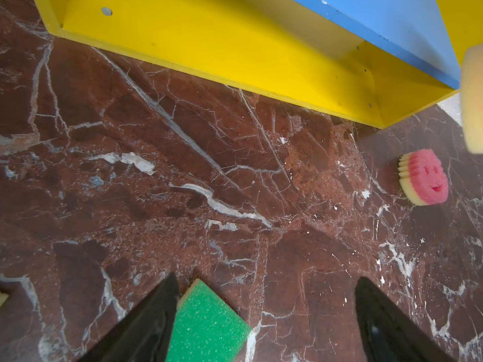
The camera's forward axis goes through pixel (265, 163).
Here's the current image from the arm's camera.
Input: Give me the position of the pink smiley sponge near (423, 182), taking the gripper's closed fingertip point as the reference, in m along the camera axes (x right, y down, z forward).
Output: (0.291, -0.020, 0.310)
